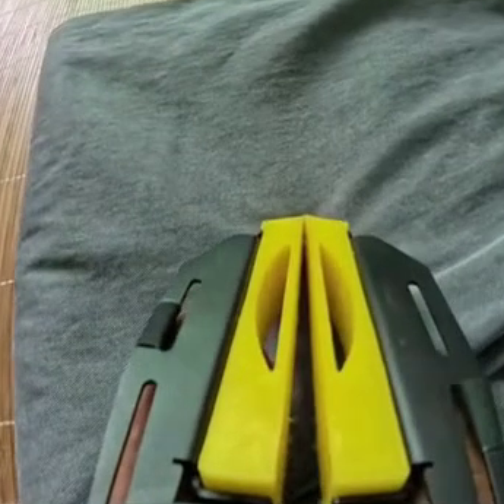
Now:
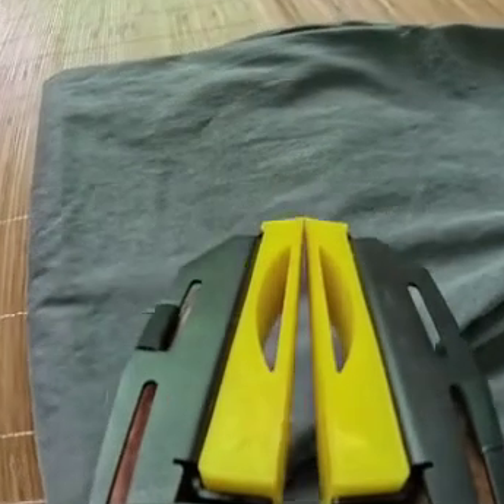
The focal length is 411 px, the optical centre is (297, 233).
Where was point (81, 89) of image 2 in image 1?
[87, 35]
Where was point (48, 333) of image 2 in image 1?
[39, 302]
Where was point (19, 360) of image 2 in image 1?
[6, 334]
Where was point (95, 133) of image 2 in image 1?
[101, 77]
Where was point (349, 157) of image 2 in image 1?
[399, 87]
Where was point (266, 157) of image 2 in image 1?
[298, 89]
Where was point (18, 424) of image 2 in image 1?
[2, 410]
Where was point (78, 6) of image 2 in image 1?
out of view
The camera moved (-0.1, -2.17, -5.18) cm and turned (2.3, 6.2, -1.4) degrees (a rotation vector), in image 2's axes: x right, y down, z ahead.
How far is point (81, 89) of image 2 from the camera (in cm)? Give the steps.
In image 1: (87, 35)
Lens distortion: too large to triangulate
Depth by eye ≈ 30.4 cm
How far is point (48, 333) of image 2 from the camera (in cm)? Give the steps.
In image 1: (39, 302)
Lens distortion: too large to triangulate
Depth by eye ≈ 20.4 cm
